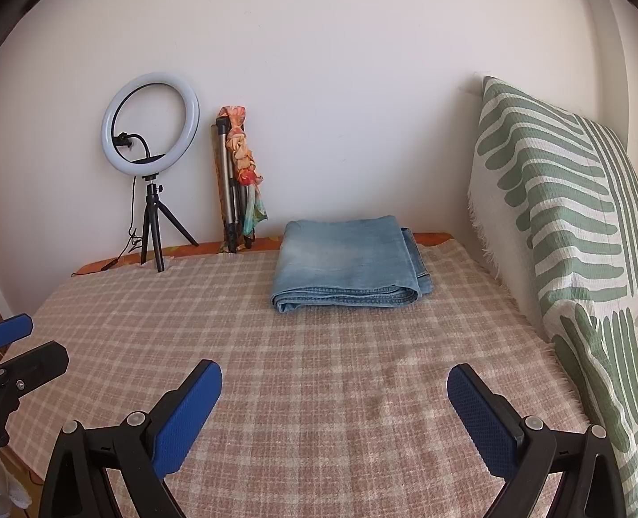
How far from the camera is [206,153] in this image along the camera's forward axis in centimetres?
55.8

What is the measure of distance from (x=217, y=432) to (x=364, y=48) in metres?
0.697

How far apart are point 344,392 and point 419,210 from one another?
19.18 inches

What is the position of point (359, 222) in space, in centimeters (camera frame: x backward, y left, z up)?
(-56.4, -8.5, 7.7)

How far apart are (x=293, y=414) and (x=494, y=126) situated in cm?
60.9

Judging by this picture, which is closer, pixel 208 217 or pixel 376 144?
pixel 376 144

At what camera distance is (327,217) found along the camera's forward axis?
637mm

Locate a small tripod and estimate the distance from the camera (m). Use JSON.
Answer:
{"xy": [152, 205], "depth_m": 0.531}

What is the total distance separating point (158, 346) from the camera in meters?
0.345

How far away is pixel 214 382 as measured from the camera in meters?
0.088

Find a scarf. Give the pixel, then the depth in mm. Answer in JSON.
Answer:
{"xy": [238, 174], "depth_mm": 522}

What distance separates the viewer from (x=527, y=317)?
357mm

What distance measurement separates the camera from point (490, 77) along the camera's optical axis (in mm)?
419

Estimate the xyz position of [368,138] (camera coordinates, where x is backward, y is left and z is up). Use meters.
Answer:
(-0.549, -0.105, 0.263)

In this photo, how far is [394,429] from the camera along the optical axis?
0.752ft

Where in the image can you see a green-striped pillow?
(565, 205)

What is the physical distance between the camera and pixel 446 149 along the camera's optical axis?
54.8 cm

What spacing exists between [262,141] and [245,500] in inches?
24.11

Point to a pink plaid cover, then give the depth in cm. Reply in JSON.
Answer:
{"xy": [329, 351], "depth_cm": 33.2}

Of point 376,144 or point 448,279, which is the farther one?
point 376,144

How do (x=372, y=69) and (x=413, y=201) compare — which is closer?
(x=372, y=69)
